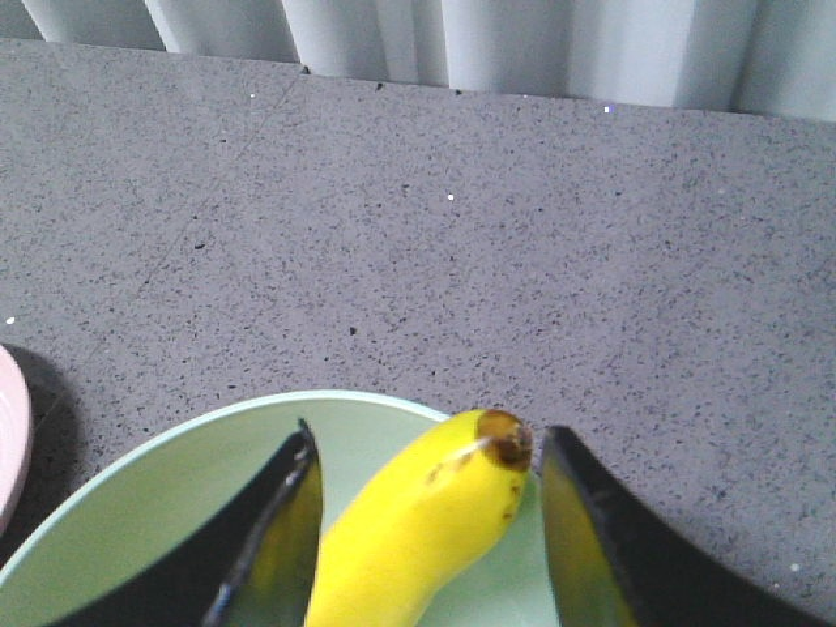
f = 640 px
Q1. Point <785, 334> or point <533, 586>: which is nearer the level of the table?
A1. Point <785, 334>.

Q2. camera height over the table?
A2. 27.8 cm.

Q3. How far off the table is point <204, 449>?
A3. 8.6 cm.

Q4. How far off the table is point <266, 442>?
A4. 8.1 cm.

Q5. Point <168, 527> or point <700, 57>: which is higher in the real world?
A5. Point <168, 527>.

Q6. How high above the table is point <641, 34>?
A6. 5.0 cm.

